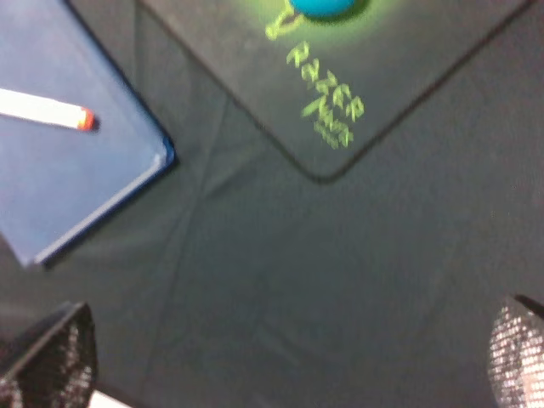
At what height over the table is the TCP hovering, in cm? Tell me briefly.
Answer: The fingertips are 28.1 centimetres off the table.
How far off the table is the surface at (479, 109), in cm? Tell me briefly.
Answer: The surface at (479, 109) is 0.0 centimetres above the table.
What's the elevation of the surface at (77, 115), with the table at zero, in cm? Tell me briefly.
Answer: Measured up from the table, the surface at (77, 115) is at 1.8 centimetres.
